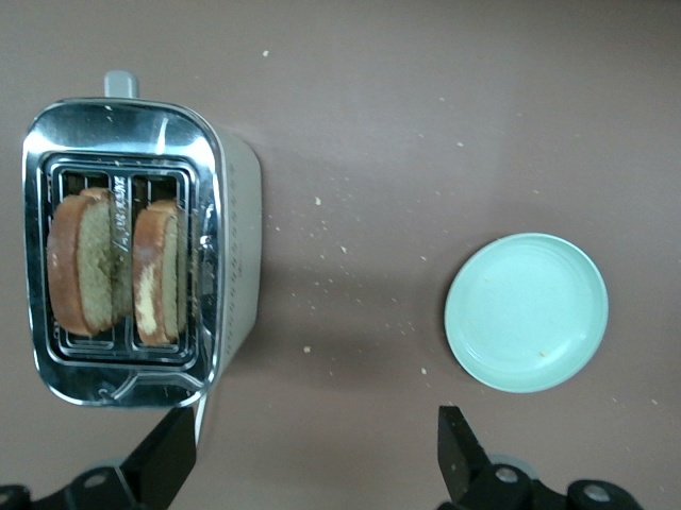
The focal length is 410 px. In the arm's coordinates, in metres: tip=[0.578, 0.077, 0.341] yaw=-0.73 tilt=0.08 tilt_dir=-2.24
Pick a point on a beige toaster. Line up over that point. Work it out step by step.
Beige toaster: at (239, 244)
Going straight down, the gripper lands at: (334, 262)
Gap right in the picture ≈ -0.082 m
Gap up in the picture ≈ 0.041 m
Picture right, in the arm's axes = (cos(yaw), sin(yaw)) = (cos(-0.73), sin(-0.73)) = (0.745, -0.667)
Picture up, in the arm's axes = (-sin(yaw), cos(yaw)) = (0.667, 0.745)
Move = gap right * picture right + gap up * picture up = -0.082 * (0.745, -0.667) + 0.041 * (0.667, 0.745) = (-0.034, 0.085) m
Target = tip + move = (0.578, 0.077) + (-0.034, 0.085) = (0.544, 0.162) m
Length of the move = sqrt((-0.034)^2 + 0.085^2) = 0.092 m
Lined up already (within 0.02 m)? 0.092 >= 0.02, so no
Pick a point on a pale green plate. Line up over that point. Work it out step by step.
Pale green plate: at (526, 312)
Going straight down, the gripper lands at: (334, 262)
Gap right in the picture ≈ 0.238 m
Gap up in the picture ≈ -0.068 m
Picture right, in the arm's axes = (cos(yaw), sin(yaw)) = (cos(-0.73), sin(-0.73)) = (0.745, -0.667)
Picture up, in the arm's axes = (-sin(yaw), cos(yaw)) = (0.667, 0.745)
Move = gap right * picture right + gap up * picture up = 0.238 * (0.745, -0.667) + (-0.068) * (0.667, 0.745) = (0.132, -0.209) m
Target = tip + move = (0.578, 0.077) + (0.132, -0.209) = (0.710, -0.132) m
Length of the move = sqrt(0.132^2 + (-0.209)^2) = 0.247 m
Lined up already (within 0.02 m)? 0.247 >= 0.02, so no
